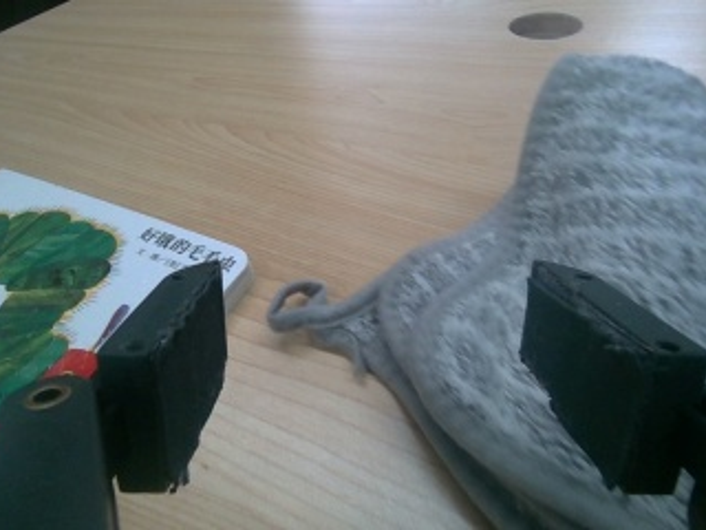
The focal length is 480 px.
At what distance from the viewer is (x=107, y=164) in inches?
11.09

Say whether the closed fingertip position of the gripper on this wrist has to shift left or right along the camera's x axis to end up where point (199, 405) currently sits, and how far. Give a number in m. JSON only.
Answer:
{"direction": "left", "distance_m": 0.031}

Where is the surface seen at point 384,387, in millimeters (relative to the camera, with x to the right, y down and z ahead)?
(10, 41, 160)

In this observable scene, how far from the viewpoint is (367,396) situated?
0.158 m

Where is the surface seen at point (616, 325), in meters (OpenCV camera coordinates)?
(0.040, 0.009, 0.075)

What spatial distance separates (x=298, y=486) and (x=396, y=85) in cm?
25.2

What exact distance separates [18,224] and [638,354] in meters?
0.255

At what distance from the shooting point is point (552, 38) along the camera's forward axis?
1.087ft

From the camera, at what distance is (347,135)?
0.273 meters

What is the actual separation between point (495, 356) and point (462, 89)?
0.214m

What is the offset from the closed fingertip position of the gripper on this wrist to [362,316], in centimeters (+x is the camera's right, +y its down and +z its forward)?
(-0.1, 1.0, 5.7)

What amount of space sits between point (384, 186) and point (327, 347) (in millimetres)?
97

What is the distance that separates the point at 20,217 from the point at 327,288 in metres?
0.159

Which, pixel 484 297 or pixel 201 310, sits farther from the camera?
pixel 484 297

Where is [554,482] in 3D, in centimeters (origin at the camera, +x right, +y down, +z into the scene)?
(4.0, 4.3, 9.6)

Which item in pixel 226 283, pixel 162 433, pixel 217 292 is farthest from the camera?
pixel 226 283

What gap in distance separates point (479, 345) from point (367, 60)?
26.8 cm

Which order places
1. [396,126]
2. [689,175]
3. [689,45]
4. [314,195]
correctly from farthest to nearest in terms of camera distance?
[689,45]
[396,126]
[314,195]
[689,175]

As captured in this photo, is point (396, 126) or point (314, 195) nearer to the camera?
point (314, 195)

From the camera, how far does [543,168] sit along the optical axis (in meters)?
0.160

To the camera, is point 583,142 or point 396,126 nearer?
point 583,142

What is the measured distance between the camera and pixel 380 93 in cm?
30.4

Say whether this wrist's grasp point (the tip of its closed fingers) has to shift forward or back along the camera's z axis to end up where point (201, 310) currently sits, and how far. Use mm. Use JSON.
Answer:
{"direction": "back", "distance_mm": 29}

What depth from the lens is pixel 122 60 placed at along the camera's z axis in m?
0.401

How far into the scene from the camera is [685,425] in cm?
6.8

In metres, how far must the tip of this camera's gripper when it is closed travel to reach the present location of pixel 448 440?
0.055

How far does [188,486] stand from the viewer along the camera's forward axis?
143 millimetres
